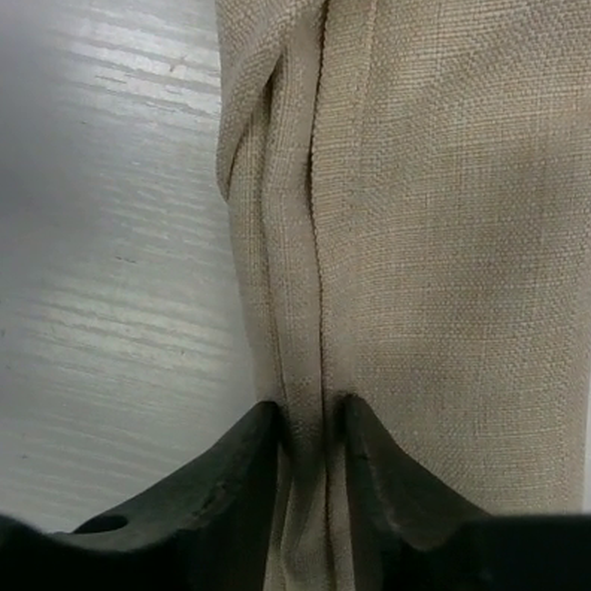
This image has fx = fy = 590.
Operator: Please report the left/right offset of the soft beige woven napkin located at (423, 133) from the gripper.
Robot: right: 0.027 m
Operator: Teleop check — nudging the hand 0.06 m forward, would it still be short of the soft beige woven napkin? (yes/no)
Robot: no
